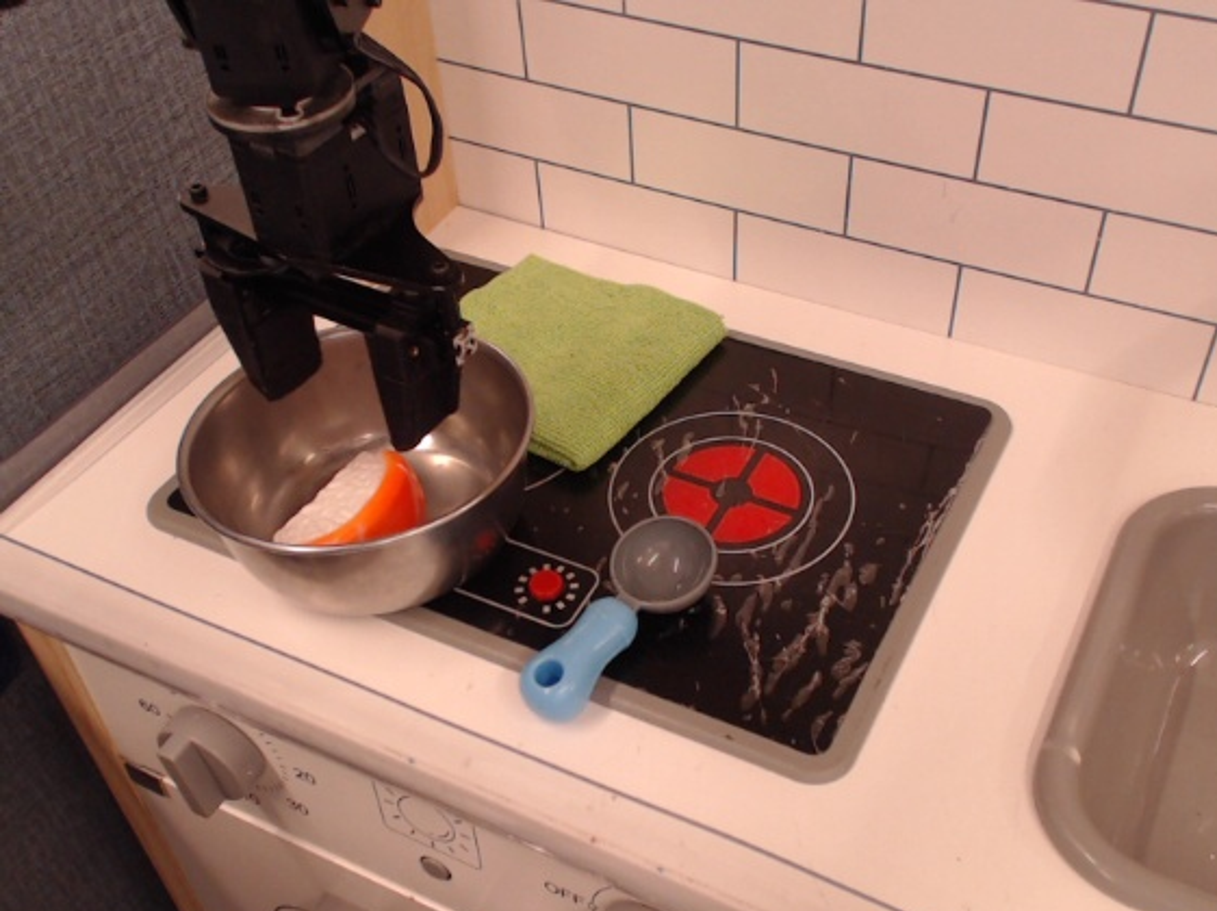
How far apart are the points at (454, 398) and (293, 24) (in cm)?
12.6
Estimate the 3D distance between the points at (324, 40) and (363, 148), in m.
0.034
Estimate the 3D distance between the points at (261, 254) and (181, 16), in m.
0.086
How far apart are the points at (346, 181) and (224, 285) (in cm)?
6.0
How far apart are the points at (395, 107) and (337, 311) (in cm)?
6.3
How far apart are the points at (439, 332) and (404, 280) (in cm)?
1.9
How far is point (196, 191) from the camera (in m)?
0.407
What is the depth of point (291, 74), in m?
0.343
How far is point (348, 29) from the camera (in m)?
0.348
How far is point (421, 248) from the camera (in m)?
0.382
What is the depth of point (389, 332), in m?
0.379
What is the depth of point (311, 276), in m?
0.404
